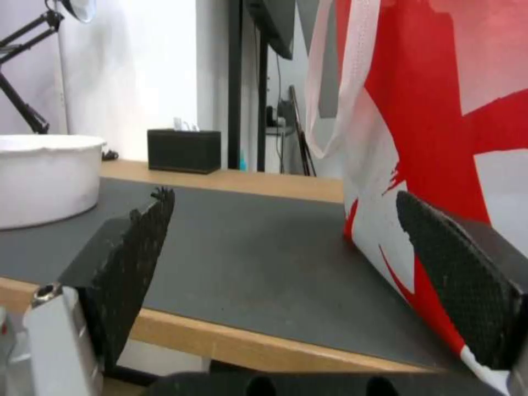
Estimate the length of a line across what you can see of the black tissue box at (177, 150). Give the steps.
Real size ≈ 22.7 cm
Edge pixels: (148, 149), (220, 152)
Size in pixels = sqrt((220 - 148)^2 + (152 - 149)^2) = 72 px
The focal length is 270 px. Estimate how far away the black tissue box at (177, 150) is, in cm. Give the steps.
Distance = focal length * real size / size in pixels = 270 * 22.7 / 72 = 85.1 cm
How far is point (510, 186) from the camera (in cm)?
16.7
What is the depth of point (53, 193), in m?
0.415
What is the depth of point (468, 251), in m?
0.082
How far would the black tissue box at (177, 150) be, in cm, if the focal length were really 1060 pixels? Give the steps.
Distance = focal length * real size / size in pixels = 1060 * 22.7 / 72 = 334.2 cm
